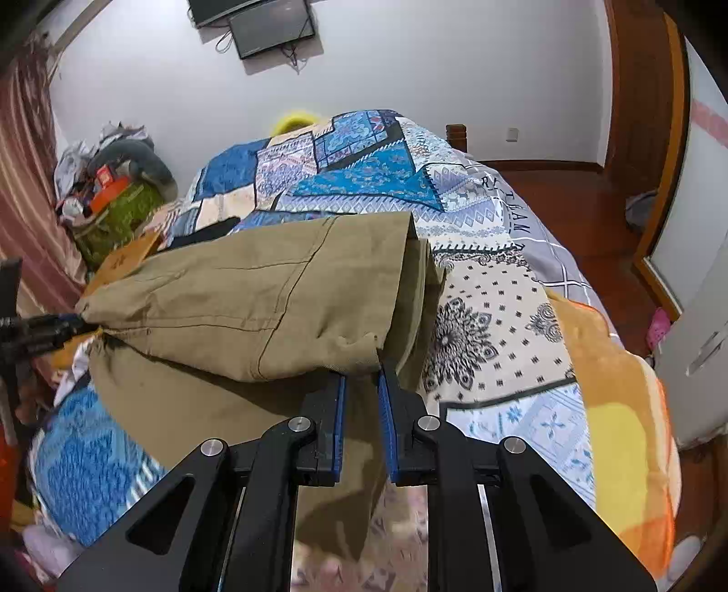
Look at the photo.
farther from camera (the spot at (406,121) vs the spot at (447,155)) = The spot at (406,121).
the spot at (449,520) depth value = 4.3 cm.
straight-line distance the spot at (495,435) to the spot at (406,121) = 64.6 cm.
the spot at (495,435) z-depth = 18.9 cm.
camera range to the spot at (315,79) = 108.7 cm.
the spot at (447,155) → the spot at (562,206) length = 123.3 cm.
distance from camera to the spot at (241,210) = 62.9 cm.
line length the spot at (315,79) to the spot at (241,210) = 101.3 cm.
